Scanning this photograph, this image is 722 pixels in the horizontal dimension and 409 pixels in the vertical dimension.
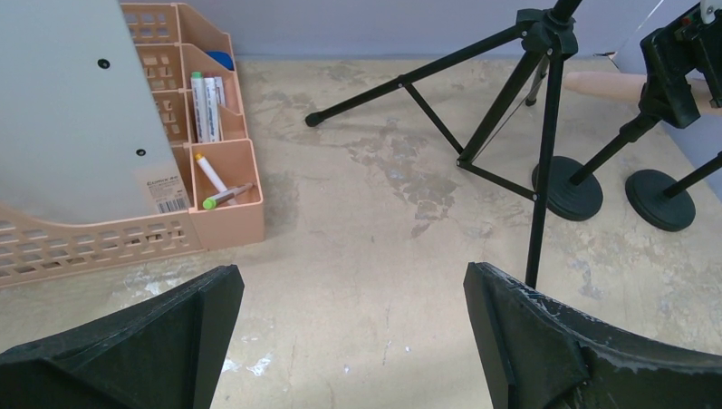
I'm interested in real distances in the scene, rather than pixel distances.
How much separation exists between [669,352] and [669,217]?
663 millimetres

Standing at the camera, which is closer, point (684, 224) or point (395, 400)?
point (395, 400)

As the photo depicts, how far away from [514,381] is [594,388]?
0.135ft

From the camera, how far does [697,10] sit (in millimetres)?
332

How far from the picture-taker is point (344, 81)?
0.629 metres

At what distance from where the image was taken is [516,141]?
0.630m

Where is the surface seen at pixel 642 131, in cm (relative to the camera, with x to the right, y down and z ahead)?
(33.6, -8.6, 44.8)

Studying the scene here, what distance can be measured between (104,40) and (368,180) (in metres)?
0.327

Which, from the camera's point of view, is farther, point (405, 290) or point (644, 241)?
point (644, 241)

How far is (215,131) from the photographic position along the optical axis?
0.463 metres

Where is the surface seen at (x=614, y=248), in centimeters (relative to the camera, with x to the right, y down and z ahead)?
(37.1, 6.3, 55.1)

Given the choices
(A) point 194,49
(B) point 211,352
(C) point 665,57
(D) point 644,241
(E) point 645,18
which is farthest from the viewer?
(E) point 645,18

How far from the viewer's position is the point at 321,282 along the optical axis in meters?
0.451

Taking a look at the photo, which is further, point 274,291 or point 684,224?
point 684,224

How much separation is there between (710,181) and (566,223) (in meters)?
0.367

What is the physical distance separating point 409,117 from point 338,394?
16.07 inches

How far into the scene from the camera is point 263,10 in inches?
23.02

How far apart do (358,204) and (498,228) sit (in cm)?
19.8

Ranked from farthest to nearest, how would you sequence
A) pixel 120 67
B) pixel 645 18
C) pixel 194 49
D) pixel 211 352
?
pixel 645 18, pixel 194 49, pixel 120 67, pixel 211 352

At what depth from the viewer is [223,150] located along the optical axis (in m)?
0.429

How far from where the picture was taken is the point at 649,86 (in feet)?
1.290

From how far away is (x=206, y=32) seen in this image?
1.850 feet

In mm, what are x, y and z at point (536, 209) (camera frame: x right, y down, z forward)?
(192, 6, 417)
